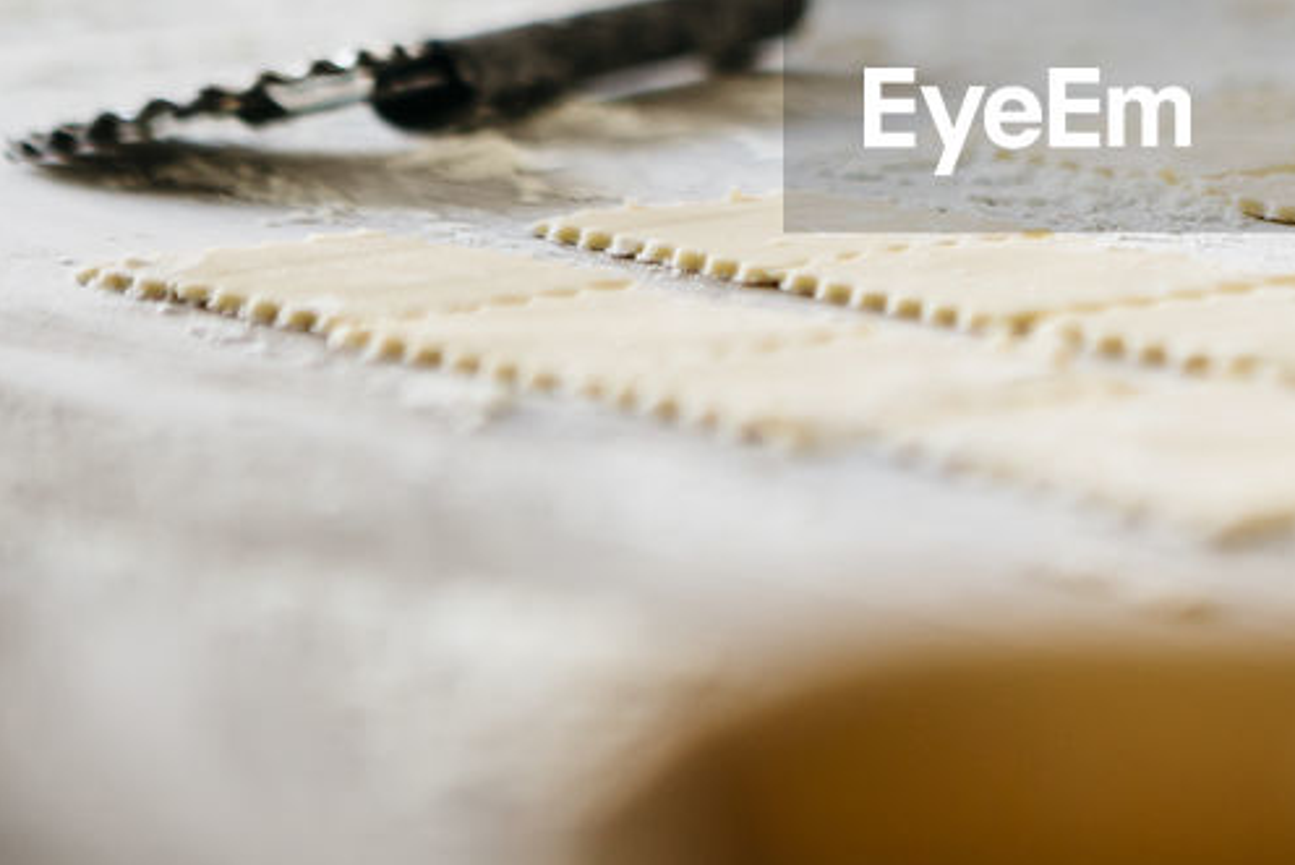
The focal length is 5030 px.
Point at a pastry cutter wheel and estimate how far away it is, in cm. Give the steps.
Location: (463, 69)
Opposite edges: (9, 150), (805, 9)
Size in pixels = sqrt((805 - 9)^2 + (150 - 9)^2) = 808 px
Physical size ≈ 12.2 cm
Depth = focal length * physical size / size in pixels = 5030 * 12.2 / 808 = 75.9 cm
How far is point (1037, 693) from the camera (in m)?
0.42
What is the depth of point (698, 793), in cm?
41.5
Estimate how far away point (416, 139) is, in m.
0.75
